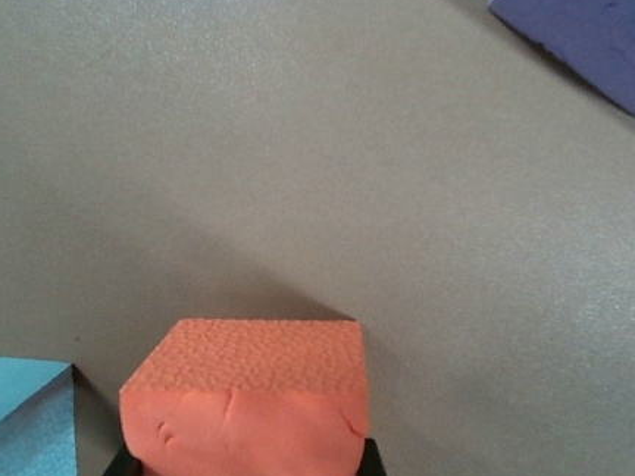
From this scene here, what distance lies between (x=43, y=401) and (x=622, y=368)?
187mm

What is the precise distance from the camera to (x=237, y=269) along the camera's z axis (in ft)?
0.613

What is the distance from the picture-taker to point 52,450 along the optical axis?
7.04 inches

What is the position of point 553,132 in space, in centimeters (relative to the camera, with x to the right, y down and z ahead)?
(7.1, -3.2, 17.8)

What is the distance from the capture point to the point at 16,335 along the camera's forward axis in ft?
0.634

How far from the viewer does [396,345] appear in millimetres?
189

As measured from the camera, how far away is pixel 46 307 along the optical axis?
191 mm

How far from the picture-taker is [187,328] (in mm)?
174

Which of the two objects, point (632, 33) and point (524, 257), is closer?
point (632, 33)

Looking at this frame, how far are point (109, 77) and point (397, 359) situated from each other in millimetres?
130

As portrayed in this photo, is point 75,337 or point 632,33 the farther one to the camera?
point 75,337

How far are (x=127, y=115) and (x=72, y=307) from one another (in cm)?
6.8

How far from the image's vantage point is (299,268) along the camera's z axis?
186 mm

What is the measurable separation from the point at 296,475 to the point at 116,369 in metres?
0.088

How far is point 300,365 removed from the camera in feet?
0.483

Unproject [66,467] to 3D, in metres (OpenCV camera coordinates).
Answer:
(-0.088, 0.081, 0.190)

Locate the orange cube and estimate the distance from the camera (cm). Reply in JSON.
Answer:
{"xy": [246, 475], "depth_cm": 13.4}
